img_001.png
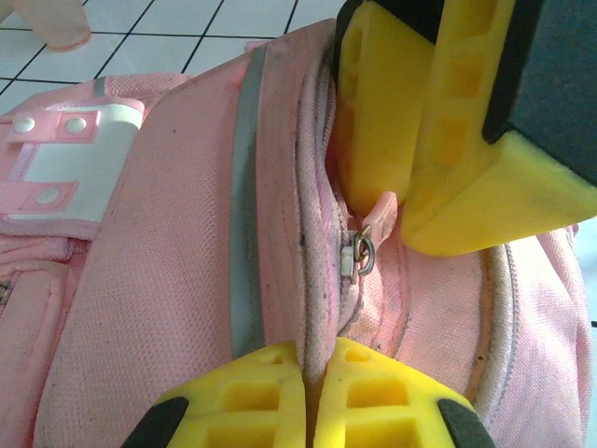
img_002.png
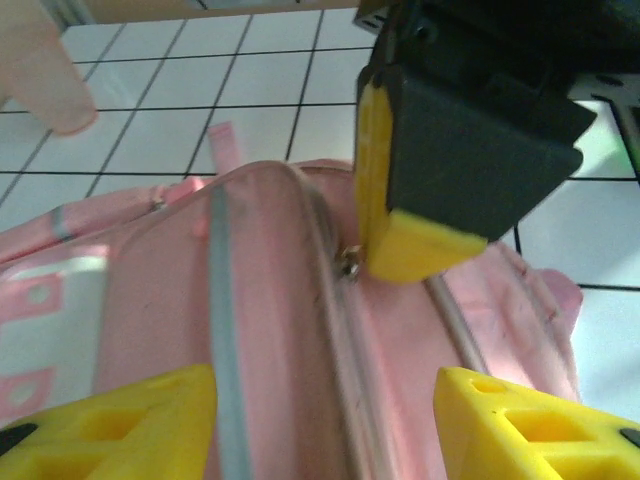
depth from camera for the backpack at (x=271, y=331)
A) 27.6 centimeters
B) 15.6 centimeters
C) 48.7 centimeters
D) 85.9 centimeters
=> B
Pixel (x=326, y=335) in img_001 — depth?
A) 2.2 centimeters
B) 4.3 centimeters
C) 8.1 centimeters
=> C
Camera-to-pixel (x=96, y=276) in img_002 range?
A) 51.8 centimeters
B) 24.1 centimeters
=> B
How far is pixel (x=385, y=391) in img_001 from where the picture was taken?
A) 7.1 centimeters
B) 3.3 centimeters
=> A
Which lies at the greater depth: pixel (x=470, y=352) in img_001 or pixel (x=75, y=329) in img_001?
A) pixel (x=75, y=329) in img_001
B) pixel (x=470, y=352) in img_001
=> A
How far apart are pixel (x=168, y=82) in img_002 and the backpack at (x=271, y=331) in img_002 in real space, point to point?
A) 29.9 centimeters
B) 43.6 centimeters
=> B
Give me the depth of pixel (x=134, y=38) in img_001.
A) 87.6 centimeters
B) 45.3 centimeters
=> B
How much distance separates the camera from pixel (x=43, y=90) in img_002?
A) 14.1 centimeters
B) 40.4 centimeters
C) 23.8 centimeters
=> B
